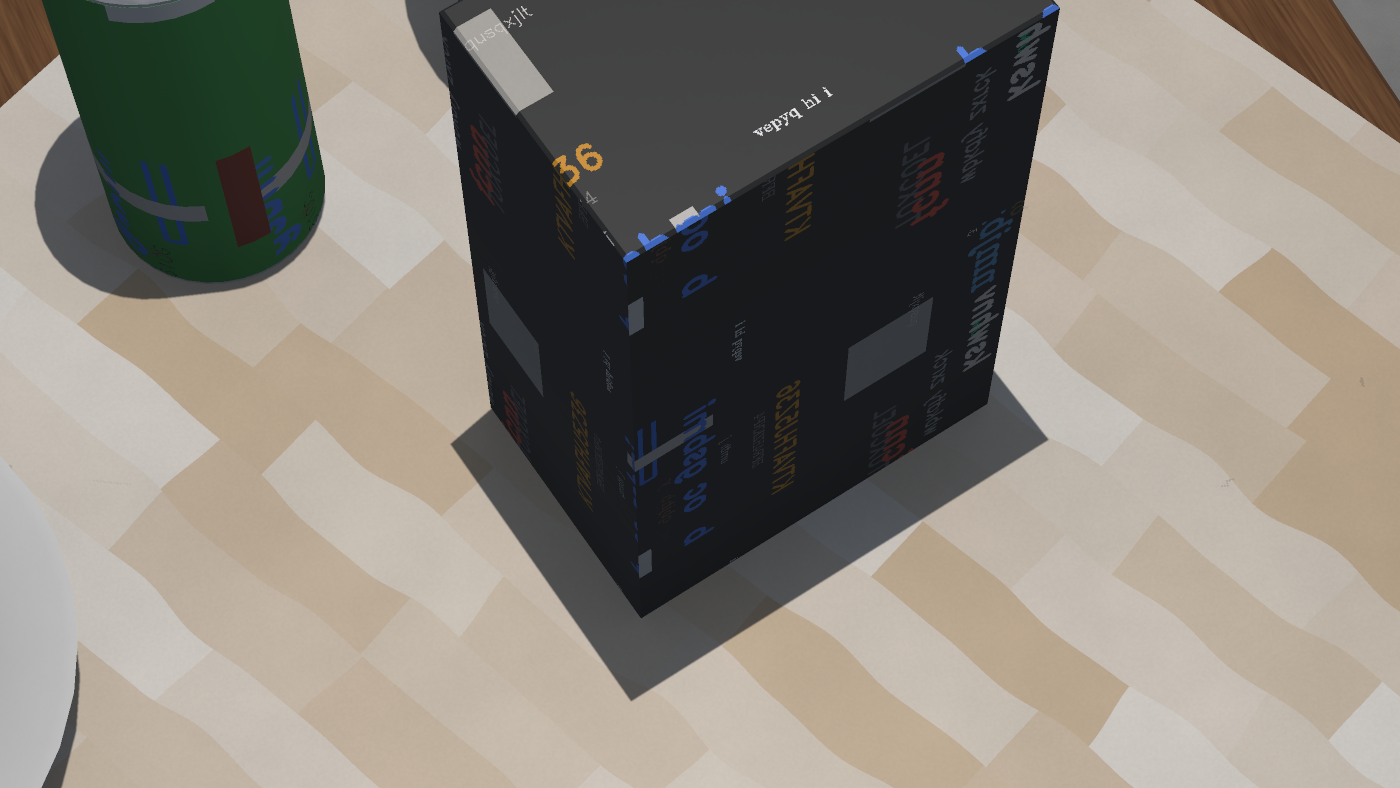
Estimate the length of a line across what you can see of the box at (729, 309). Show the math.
Real size ≈ 11.9 cm
Edge pixels: (478, 309), (1004, 309)
Apparent size = 1004 − 478 = 526 px
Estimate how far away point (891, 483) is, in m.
0.787
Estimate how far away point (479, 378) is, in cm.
79.9
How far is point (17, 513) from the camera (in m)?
0.763
